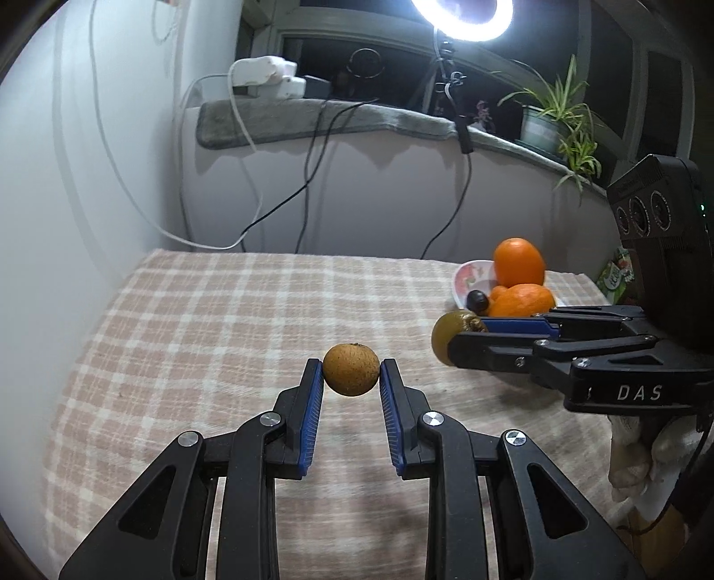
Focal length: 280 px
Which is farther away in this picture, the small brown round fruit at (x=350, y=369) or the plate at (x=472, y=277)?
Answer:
the plate
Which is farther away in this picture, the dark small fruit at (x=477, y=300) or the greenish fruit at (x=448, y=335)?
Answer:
the dark small fruit
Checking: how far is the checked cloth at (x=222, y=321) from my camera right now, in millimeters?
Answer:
245 millimeters
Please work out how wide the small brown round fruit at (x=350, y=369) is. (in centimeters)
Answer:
2.4 centimeters
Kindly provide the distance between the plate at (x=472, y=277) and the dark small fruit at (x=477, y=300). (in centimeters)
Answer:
7.0 centimeters
